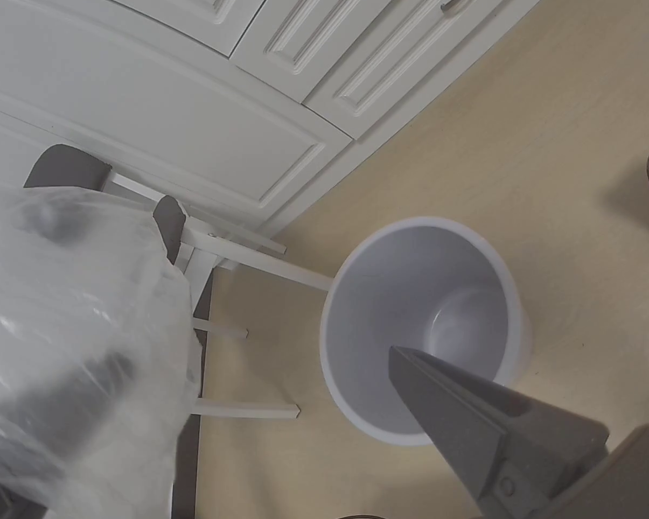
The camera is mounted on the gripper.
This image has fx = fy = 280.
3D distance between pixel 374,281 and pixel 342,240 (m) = 0.359
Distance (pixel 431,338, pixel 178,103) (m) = 0.688
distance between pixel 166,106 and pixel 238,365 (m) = 0.835
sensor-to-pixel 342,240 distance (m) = 0.737
